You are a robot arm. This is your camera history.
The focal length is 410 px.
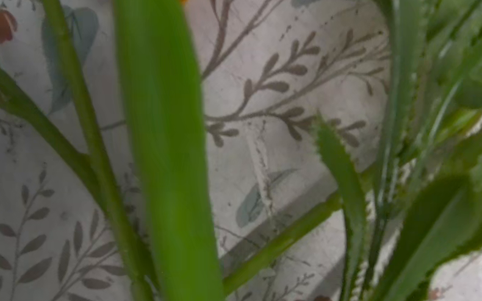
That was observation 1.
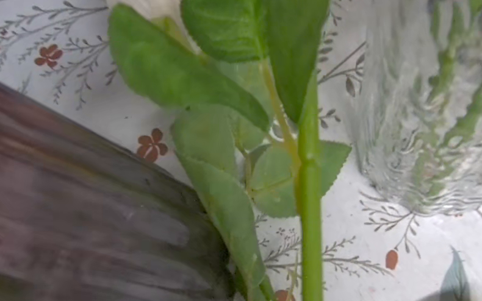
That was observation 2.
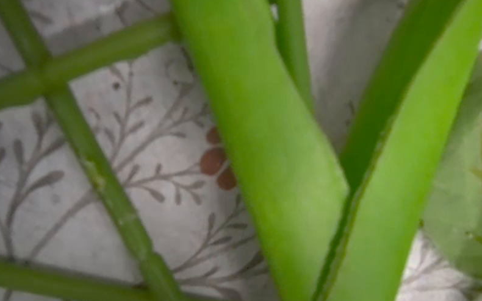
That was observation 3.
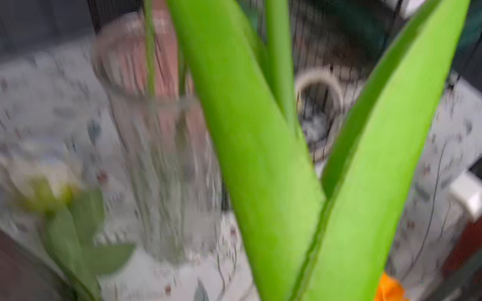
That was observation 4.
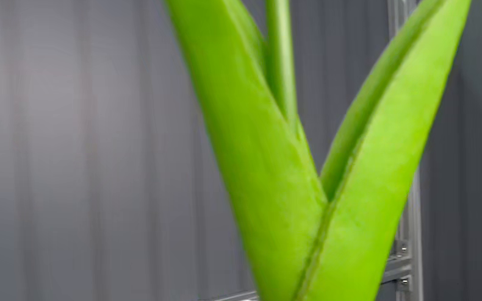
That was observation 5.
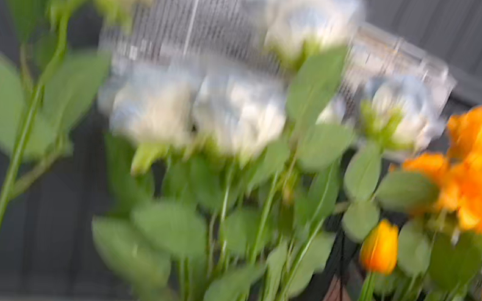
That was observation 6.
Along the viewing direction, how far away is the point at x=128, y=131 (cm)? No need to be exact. 32
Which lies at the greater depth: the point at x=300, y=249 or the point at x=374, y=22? point at x=374, y=22
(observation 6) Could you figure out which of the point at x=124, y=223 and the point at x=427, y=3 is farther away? point at x=427, y=3
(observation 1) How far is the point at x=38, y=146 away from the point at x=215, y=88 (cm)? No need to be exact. 6
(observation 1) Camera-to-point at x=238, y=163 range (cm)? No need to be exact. 13
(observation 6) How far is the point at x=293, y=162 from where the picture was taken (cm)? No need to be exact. 32
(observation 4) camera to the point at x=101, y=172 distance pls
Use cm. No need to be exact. 46
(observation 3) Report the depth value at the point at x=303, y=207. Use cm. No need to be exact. 7
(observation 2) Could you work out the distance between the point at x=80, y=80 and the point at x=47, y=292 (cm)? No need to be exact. 17
